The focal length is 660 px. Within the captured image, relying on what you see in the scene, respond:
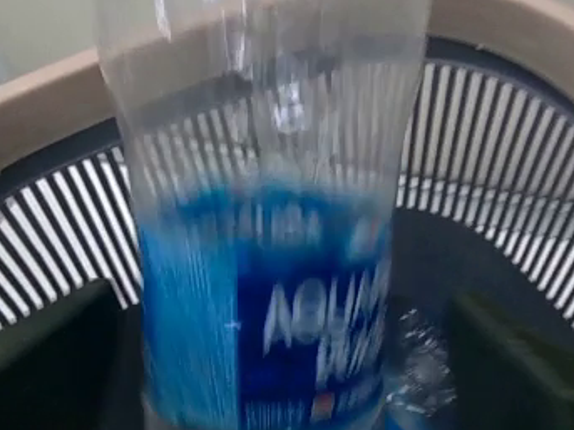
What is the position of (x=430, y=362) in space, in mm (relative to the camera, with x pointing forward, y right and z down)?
(319, 71, 72)

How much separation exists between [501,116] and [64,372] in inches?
7.36

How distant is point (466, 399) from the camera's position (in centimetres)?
13.4

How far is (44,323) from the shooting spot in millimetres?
118

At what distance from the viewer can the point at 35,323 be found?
4.61 inches

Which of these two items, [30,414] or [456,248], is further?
[456,248]

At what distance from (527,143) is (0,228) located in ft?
0.625

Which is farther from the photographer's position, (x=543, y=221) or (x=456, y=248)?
(x=456, y=248)

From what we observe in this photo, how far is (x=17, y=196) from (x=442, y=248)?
0.596ft

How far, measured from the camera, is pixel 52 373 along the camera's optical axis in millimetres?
119

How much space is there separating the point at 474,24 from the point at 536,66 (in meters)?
0.026

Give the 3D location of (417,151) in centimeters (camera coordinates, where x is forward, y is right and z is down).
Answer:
(27.8, 5.5, -2.7)

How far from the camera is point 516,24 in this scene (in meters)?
0.225

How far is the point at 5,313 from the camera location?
229mm

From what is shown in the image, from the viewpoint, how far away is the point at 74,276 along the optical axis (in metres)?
0.250

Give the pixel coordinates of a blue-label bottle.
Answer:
(271, 325)

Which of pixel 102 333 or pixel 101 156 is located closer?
pixel 102 333

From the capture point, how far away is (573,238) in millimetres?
248
